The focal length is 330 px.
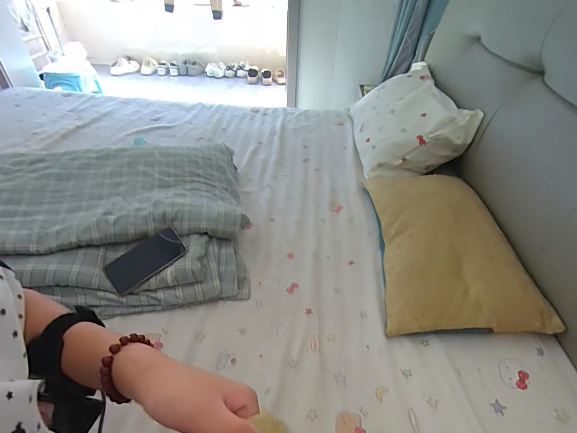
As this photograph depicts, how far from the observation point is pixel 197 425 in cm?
21.1

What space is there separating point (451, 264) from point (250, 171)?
665mm

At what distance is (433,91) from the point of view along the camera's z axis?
1.04 metres

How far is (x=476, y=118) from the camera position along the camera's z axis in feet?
2.87

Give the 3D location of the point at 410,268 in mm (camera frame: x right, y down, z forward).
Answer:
(262, 111, 702)

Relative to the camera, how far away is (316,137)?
128.2cm

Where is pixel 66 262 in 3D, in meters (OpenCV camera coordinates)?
(-0.440, 0.092, 0.651)

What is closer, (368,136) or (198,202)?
(198,202)

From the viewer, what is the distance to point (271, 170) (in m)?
1.08

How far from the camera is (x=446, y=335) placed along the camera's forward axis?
2.121 ft

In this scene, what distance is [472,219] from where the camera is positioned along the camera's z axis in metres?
0.77

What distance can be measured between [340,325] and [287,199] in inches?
17.38

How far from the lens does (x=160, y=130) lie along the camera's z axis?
1273mm

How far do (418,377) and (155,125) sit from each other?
1234 millimetres

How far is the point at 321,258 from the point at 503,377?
0.42m

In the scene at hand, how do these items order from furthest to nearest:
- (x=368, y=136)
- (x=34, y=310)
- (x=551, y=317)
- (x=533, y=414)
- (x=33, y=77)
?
(x=33, y=77), (x=368, y=136), (x=551, y=317), (x=533, y=414), (x=34, y=310)

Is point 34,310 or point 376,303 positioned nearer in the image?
point 34,310

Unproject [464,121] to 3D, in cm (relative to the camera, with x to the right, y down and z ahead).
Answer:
(47.8, -25.8, 89.1)

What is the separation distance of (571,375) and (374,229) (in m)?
0.47

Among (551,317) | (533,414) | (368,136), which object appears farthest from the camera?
(368,136)

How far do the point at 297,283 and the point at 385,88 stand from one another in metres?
0.82

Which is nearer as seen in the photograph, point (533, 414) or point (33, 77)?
point (533, 414)

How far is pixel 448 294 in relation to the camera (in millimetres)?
643
